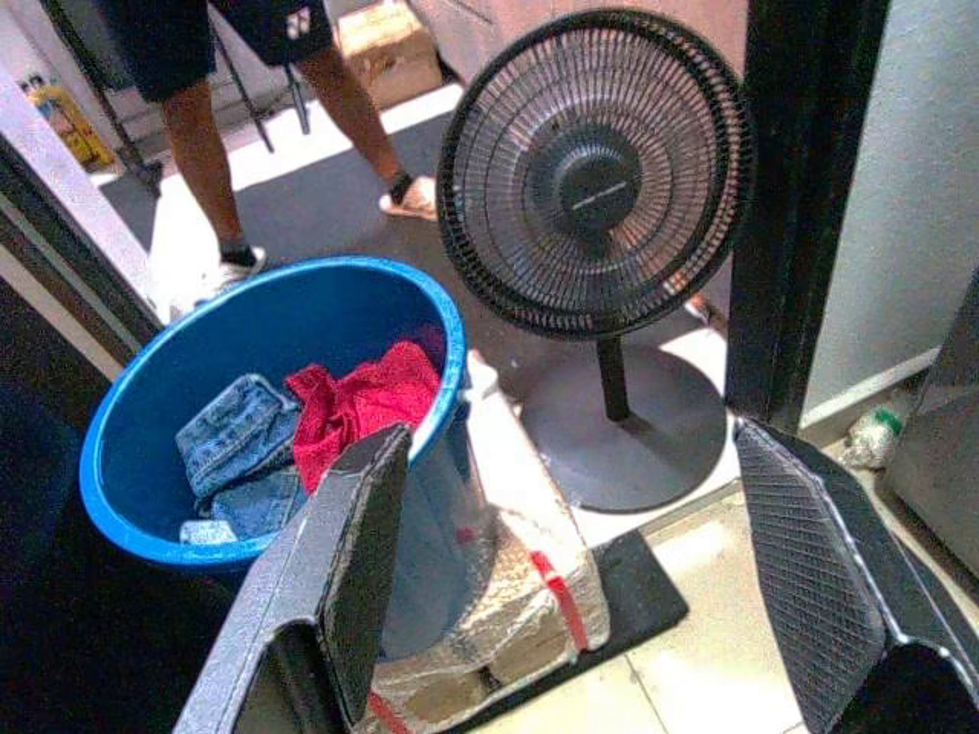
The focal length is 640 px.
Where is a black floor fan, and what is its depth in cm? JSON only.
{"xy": [597, 168], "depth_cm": 65.2}
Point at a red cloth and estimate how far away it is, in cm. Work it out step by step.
Location: (392, 390)
Opposite edges: (293, 439), (426, 356)
Size in pixels = sqrt((426 - 293)^2 + (439 - 356)^2) = 157 px
Actual size ≈ 14.6 cm
Depth = focal length * actual size / size in pixels = 640 * 14.6 / 157 = 59.5 cm
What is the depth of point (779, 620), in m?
0.10
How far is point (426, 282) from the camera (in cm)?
54.3
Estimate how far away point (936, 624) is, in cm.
6.7
